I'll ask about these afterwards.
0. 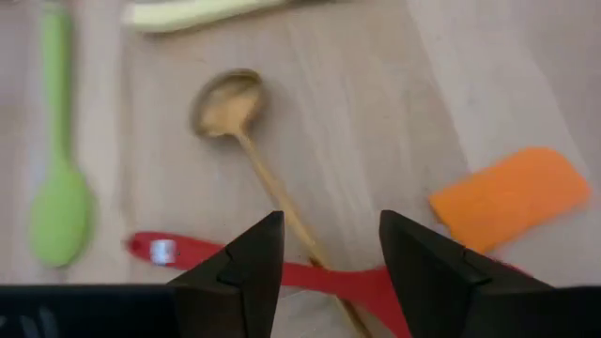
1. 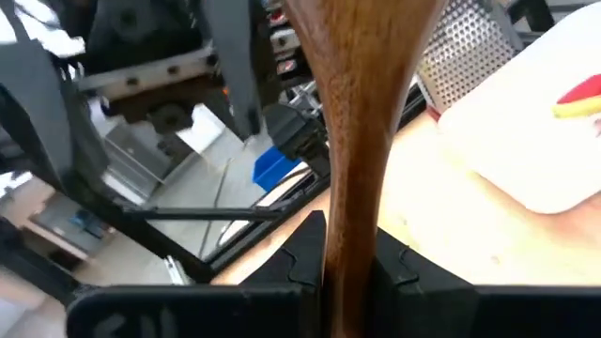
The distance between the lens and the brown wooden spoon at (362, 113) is 6.2 cm.
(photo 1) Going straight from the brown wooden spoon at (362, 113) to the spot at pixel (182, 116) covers 14.0 cm.
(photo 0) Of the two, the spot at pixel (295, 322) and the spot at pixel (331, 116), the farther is the spot at pixel (331, 116).
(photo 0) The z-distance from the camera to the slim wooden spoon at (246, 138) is 16.6 cm.
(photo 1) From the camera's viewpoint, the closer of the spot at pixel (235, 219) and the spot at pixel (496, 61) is the spot at pixel (496, 61).
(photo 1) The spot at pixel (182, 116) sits 17.5 cm from the camera.
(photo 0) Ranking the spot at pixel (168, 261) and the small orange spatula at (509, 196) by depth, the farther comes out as the spot at pixel (168, 261).
